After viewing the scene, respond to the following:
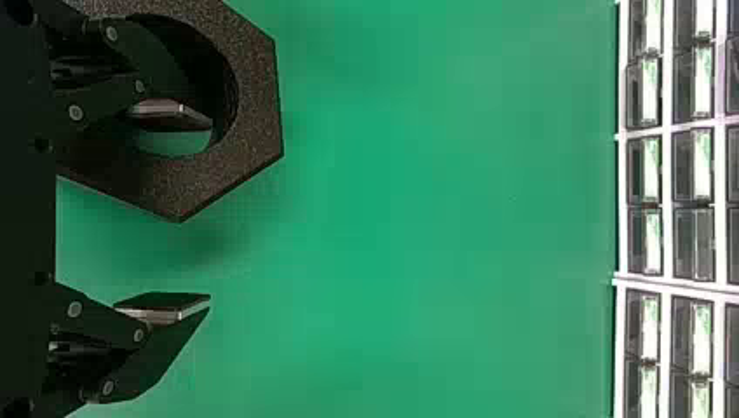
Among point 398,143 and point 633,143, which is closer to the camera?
point 398,143

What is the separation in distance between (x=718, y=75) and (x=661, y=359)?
28.8 cm

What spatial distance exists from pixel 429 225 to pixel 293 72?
0.156 m

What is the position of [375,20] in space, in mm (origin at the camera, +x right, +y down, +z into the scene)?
(3, -150, 291)

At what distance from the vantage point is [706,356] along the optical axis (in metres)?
0.357

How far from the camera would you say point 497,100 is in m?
0.342

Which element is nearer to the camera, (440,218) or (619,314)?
(440,218)

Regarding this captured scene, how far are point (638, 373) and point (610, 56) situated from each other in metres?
0.357

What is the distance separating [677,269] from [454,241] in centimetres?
25.7

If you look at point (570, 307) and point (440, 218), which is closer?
point (440, 218)

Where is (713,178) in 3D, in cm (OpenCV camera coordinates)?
(33.1, -3.3, 36.0)

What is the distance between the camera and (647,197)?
0.406 metres

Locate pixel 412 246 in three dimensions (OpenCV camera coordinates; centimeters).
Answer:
(3.3, 2.7, 30.0)

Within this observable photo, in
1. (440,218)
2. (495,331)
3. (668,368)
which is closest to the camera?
(440,218)

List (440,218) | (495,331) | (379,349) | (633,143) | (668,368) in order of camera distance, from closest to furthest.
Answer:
1. (379,349)
2. (440,218)
3. (495,331)
4. (668,368)
5. (633,143)

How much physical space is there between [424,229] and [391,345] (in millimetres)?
95

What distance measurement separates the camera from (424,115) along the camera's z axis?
30.7 cm

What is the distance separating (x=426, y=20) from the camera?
310mm

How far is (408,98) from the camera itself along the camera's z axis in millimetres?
301

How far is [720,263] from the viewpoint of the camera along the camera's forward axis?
0.355 m

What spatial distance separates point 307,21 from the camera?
27.1 cm

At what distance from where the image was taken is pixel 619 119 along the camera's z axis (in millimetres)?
430

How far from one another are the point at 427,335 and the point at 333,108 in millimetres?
193
